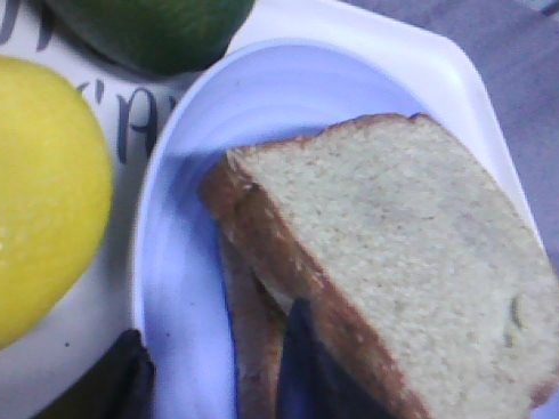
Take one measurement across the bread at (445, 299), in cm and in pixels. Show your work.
Actual size ≈ 11.3 cm
Edge pixels: (288, 139), (544, 400)
Size in pixels = sqrt((544 - 288)^2 + (400 - 139)^2) = 366 px
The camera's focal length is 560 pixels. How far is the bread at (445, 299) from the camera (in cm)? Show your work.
Depth = focal length * actual size / size in pixels = 560 * 11.3 / 366 = 17.3 cm
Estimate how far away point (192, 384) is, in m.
0.17
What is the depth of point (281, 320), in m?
0.17
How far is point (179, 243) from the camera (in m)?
0.19
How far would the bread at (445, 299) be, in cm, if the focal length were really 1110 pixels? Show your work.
Depth = focal length * actual size / size in pixels = 1110 * 11.3 / 366 = 34.3 cm
